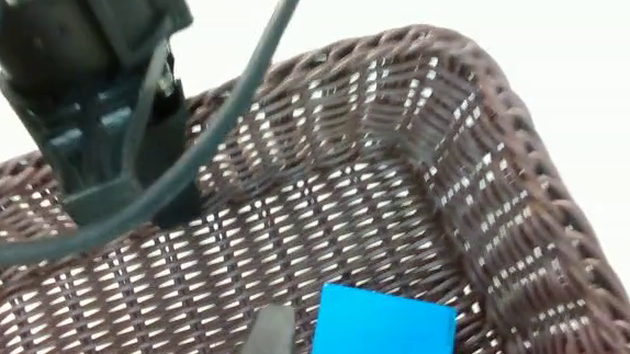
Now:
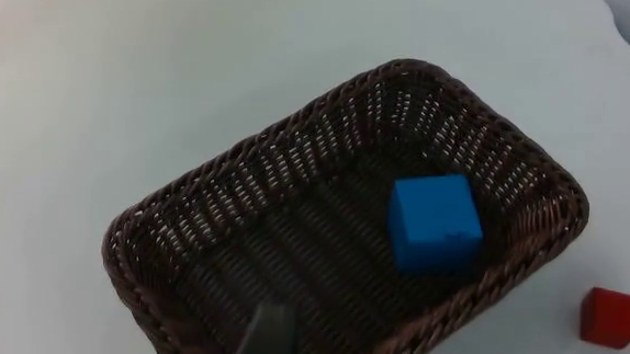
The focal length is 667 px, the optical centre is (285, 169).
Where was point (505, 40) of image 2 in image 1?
out of view
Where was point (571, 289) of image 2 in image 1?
out of view
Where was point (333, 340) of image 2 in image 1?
out of view
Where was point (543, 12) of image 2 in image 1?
out of view
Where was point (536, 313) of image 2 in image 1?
out of view
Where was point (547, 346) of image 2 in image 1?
out of view
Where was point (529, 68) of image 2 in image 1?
out of view
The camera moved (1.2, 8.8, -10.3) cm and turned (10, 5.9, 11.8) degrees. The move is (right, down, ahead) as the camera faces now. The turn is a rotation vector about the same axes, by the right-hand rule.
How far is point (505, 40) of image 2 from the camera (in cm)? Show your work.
Match in image 1: out of view, so can't triangulate
Depth ≈ 63.8 cm
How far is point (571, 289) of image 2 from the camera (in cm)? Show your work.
Match in image 1: out of view, so can't triangulate
Depth ≈ 49.4 cm
